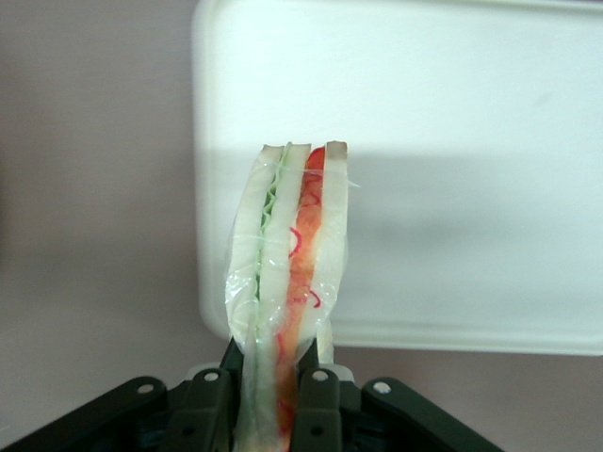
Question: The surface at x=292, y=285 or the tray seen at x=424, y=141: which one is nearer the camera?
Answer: The surface at x=292, y=285.

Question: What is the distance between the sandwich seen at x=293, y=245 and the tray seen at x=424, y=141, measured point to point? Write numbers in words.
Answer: Eighteen centimetres.

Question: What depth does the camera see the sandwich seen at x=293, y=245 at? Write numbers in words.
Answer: Thirteen centimetres.

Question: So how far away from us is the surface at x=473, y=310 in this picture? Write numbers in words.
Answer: Thirty-two centimetres.

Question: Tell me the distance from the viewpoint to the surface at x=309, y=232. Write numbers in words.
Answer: Thirteen centimetres.

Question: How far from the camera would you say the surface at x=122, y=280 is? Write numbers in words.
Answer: Thirty-one centimetres.

